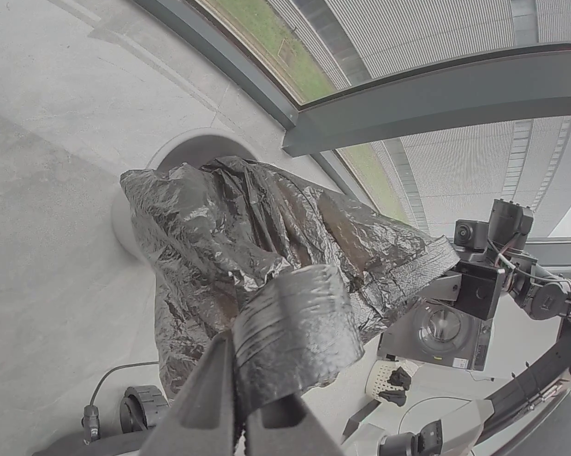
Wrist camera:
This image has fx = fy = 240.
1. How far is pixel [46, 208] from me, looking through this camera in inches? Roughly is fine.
11 inches
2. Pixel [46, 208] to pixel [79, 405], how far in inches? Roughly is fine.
16 inches
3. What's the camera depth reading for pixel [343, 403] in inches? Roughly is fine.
61 inches
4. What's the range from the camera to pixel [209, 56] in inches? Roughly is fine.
20 inches
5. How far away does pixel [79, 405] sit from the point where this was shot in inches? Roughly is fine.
12 inches
